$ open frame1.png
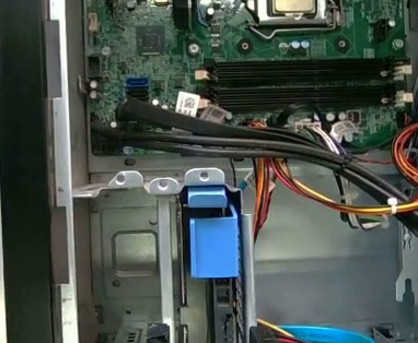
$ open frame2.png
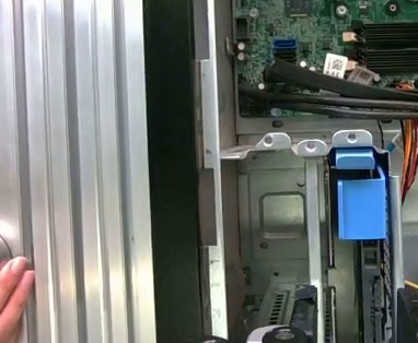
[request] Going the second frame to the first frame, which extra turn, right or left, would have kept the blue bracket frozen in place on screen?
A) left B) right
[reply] A
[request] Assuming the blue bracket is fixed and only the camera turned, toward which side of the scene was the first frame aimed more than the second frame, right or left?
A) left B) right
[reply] B
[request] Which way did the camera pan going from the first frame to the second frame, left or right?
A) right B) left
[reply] B
